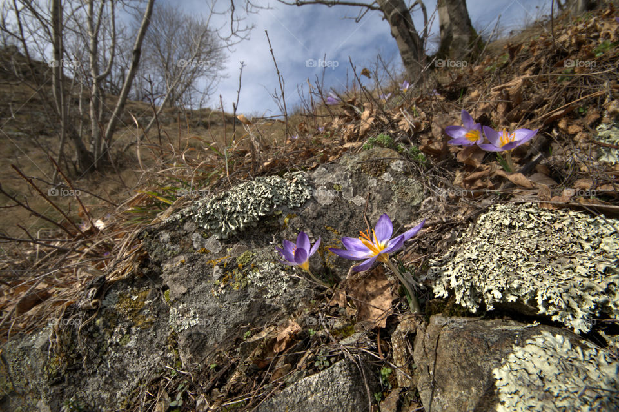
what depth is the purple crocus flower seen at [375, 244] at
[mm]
226 mm
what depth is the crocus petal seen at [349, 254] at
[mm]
216 mm
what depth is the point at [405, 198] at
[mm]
301 mm
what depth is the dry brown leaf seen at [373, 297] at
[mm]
249 mm
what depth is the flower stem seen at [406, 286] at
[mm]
216 mm
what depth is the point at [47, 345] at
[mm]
285 mm
